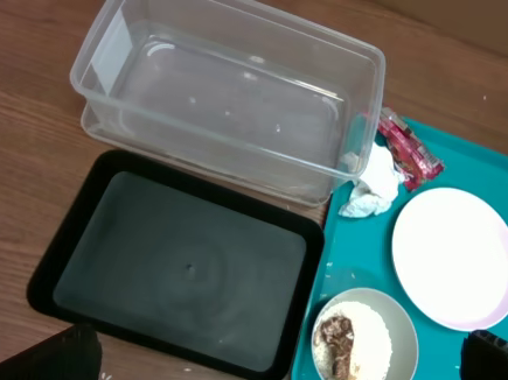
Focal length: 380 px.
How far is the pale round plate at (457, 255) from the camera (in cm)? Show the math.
Real span ≈ 18.9 cm
Edge pixels: (423, 192), (490, 325)
Apparent span = sqrt((490 - 423)^2 + (325 - 192)^2) = 149 px
Depth = focal length * real span / apparent span = 380 * 18.9 / 149 = 48.2 cm
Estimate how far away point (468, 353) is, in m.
0.093
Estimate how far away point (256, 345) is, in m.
0.421
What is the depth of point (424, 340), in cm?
46.3
